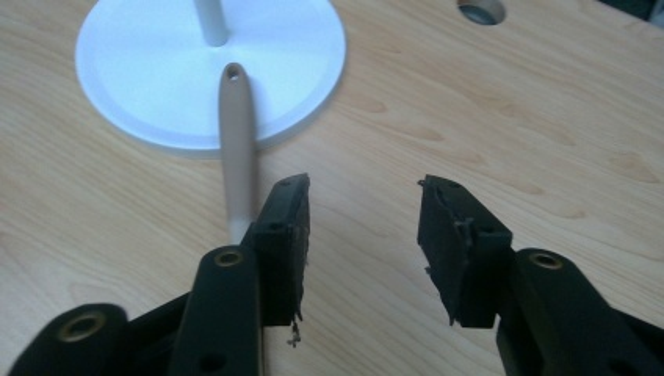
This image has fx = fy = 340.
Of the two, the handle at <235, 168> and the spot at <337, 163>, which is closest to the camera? handle at <235, 168>
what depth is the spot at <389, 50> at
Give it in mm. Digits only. 300
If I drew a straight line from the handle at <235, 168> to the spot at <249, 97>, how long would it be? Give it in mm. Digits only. 56
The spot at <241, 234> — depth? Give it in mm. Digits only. 200
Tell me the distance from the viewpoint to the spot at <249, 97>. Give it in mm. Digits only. 240
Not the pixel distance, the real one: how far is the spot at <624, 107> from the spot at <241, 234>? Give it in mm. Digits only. 339
